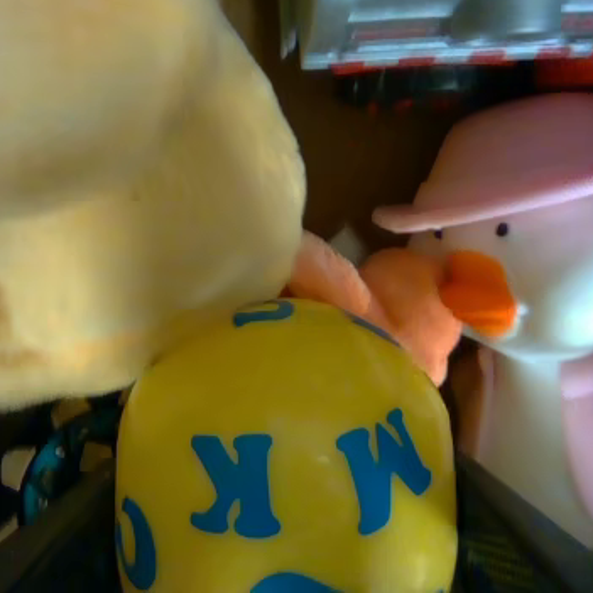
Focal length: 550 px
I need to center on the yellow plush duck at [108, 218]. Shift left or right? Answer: left
